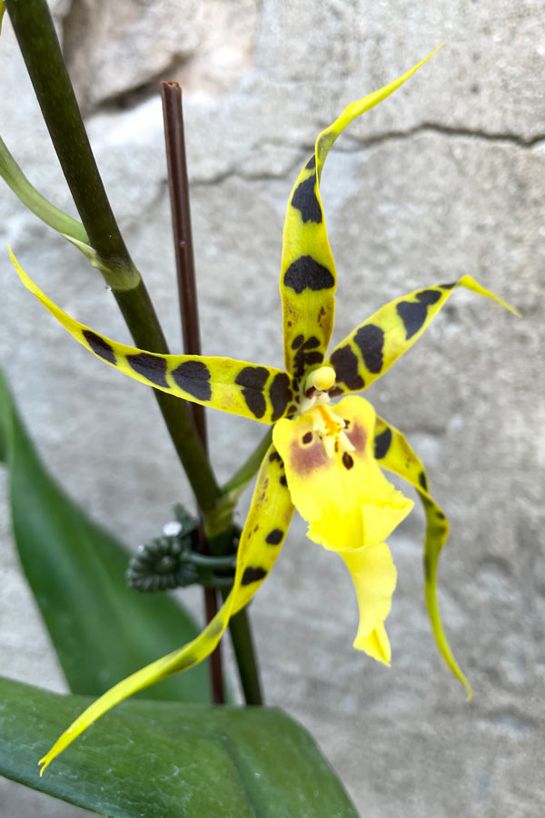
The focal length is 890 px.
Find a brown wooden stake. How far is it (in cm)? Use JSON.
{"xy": [188, 301], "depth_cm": 26.6}
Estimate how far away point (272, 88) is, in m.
0.353
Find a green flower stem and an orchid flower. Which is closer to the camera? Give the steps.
Green flower stem: at (245, 656), depth ~ 29.2 cm
Orchid flower: at (304, 431), depth ~ 24.9 cm
Comparison: 24.9 < 29.2
Closer: orchid flower
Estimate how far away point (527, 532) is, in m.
0.369
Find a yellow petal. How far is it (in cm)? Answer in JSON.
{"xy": [241, 593], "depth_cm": 24.6}
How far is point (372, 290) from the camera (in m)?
0.367
